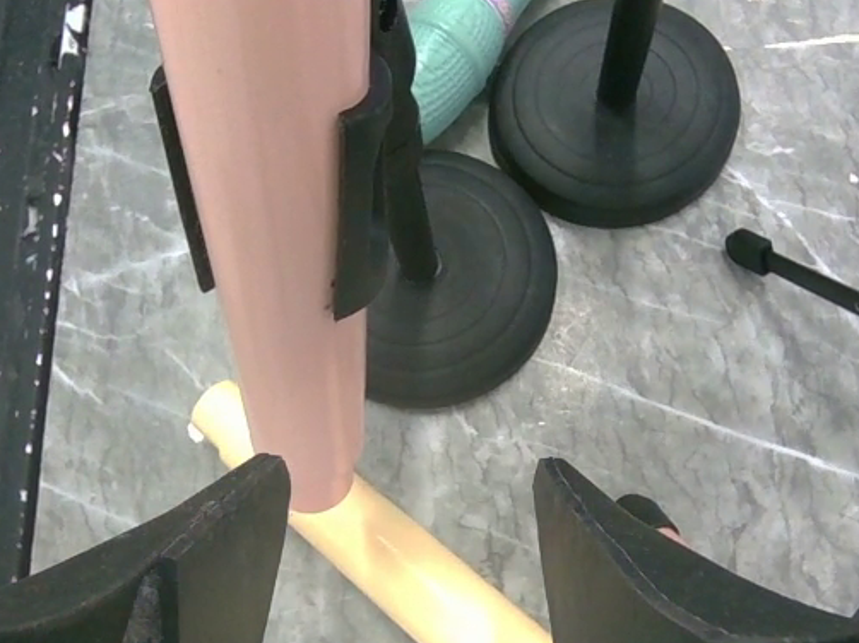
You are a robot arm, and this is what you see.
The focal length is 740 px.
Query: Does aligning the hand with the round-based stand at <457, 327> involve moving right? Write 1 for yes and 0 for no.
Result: 1
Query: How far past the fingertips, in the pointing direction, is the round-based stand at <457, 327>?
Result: approx. 0.134 m
